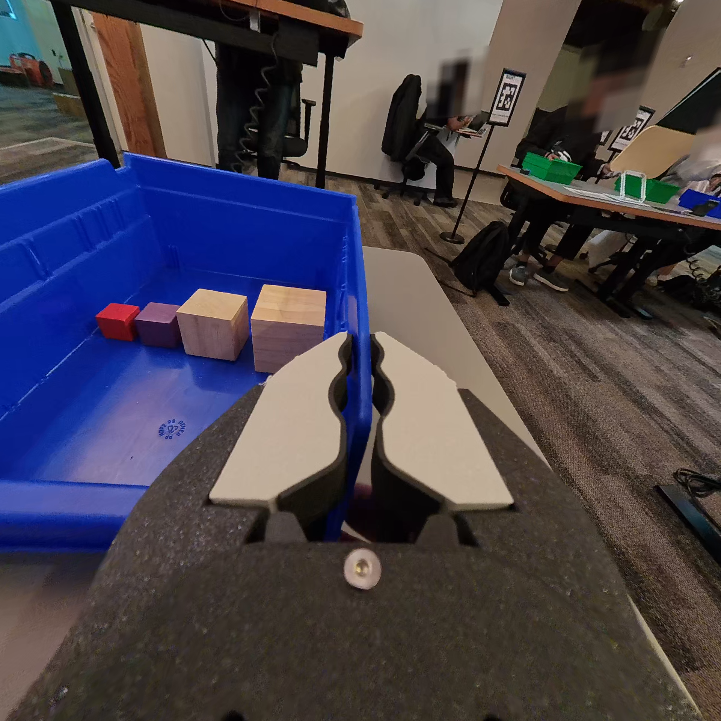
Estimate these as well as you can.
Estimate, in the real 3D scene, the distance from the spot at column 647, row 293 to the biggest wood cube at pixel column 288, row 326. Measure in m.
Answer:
3.681 meters
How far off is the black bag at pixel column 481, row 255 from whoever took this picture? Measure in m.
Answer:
2.034 meters
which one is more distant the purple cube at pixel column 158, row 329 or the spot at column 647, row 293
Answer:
the spot at column 647, row 293
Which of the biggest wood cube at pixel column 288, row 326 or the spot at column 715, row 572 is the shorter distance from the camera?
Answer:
the biggest wood cube at pixel column 288, row 326
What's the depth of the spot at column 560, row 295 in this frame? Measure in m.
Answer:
2.363 meters
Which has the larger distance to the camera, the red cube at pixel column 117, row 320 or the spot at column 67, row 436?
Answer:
the red cube at pixel column 117, row 320
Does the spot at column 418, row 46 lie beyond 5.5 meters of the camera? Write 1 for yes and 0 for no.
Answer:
0
